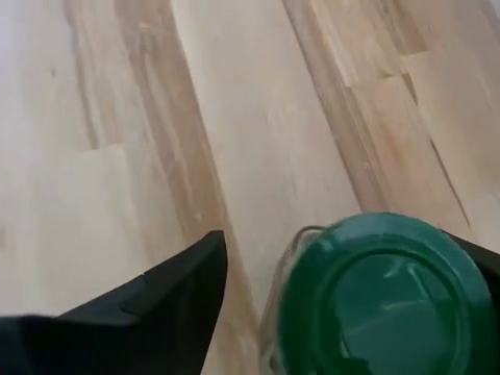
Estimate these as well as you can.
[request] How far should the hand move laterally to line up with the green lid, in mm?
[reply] right: 7
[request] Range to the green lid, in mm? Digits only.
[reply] 65
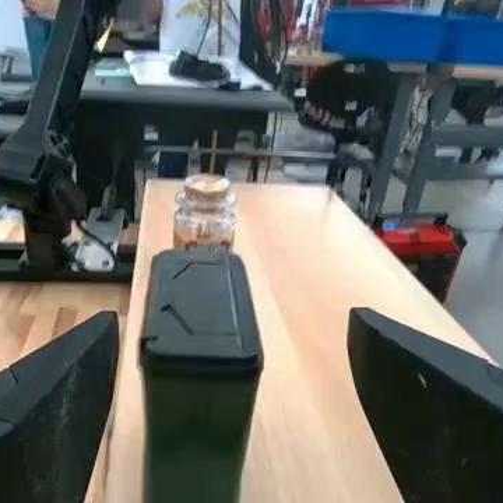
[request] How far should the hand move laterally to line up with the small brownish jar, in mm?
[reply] left: 4
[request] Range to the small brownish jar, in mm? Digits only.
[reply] 285
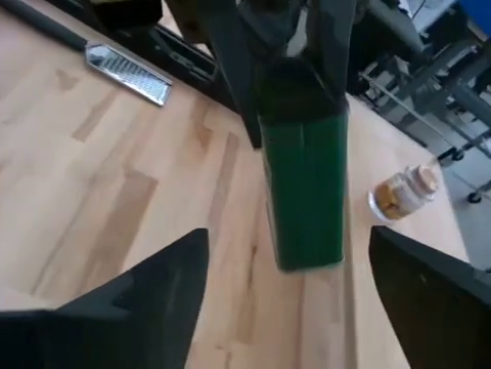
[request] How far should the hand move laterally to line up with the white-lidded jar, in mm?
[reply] right: 127
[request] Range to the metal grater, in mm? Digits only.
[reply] 463
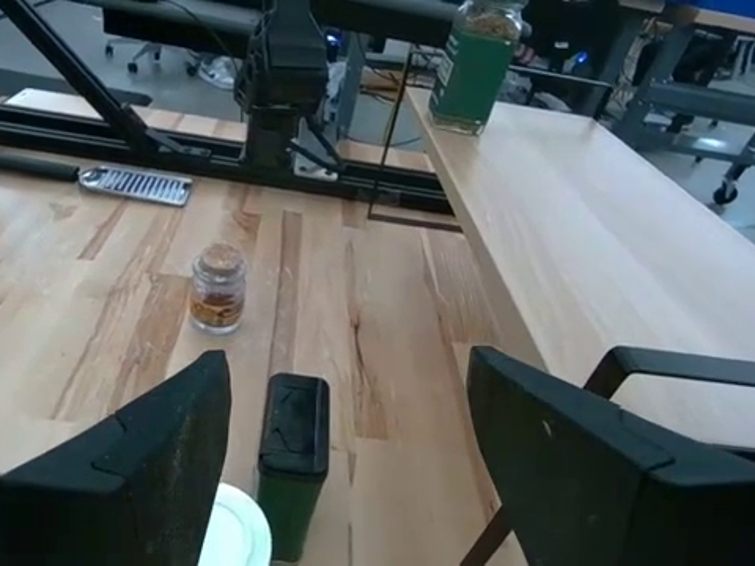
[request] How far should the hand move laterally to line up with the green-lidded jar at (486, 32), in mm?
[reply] right: 116
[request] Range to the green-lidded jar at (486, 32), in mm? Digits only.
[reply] 359
